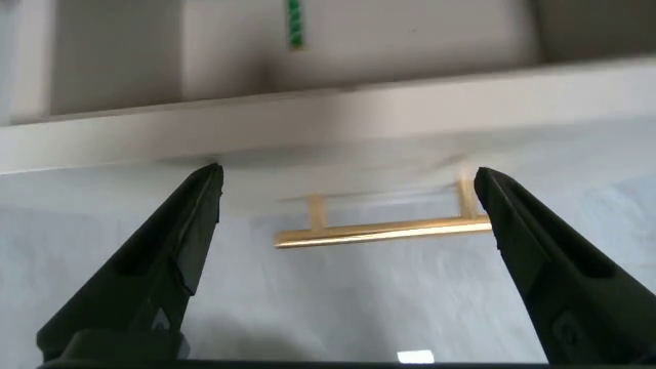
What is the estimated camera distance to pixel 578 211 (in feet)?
1.70
